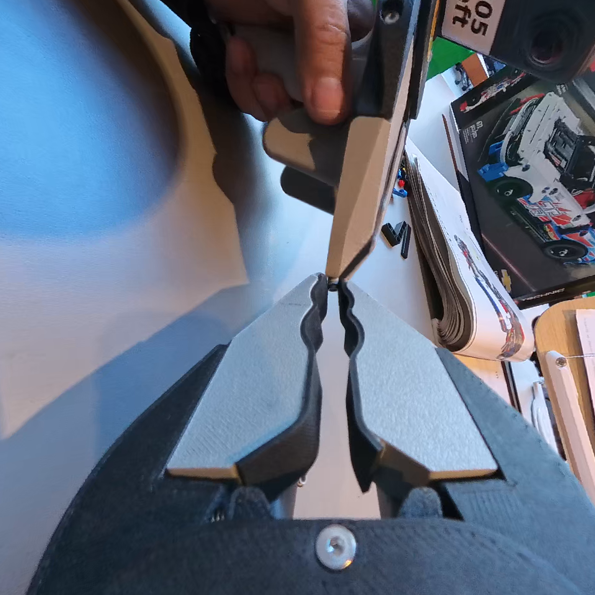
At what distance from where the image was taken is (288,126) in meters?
0.157

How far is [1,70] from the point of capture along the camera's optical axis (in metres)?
0.141

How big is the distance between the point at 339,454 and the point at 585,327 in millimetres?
392

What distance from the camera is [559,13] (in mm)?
146

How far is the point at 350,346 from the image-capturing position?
0.110 meters

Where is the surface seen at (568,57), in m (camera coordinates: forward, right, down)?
(0.155, 0.132, -0.115)

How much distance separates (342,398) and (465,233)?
0.378 metres

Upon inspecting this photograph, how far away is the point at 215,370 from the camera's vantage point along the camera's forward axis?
3.51 inches

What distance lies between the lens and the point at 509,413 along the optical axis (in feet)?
0.229

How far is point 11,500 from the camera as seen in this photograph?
0.103m

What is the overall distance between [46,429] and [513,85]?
0.811m

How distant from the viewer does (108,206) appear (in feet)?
0.493

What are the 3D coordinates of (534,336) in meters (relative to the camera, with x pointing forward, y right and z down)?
(0.406, 0.312, 0.052)

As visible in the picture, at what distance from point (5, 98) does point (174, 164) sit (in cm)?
6.0

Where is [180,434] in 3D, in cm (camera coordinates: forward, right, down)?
(7.3, -2.4, 2.9)

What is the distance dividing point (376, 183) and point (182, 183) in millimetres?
99

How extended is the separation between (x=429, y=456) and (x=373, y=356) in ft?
0.103

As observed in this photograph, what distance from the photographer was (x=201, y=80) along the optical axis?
0.212 m
